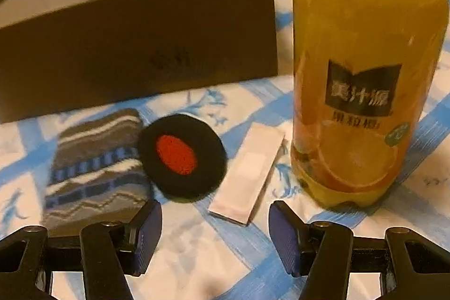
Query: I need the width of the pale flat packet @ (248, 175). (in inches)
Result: 1.3 in wide.
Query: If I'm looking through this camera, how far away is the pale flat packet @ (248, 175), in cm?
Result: Somewhere near 26.5 cm.
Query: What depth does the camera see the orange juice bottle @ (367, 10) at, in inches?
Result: About 5.3 in.
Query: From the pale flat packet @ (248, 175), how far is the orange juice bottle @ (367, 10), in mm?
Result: Close to 161 mm.
